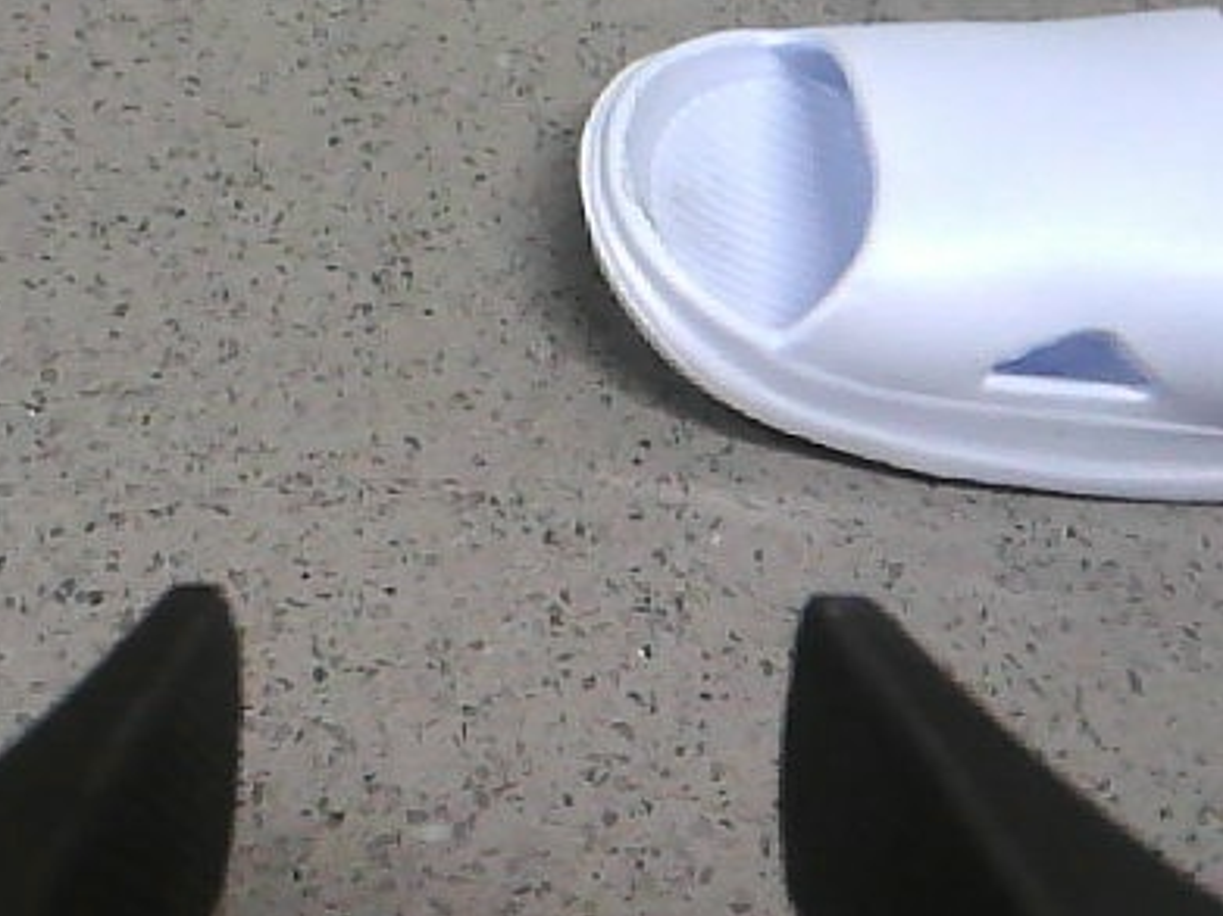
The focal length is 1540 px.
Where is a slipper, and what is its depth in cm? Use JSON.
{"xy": [1043, 257], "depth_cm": 26.9}
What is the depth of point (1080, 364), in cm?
27.3
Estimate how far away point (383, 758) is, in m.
0.234
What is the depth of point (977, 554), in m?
0.282
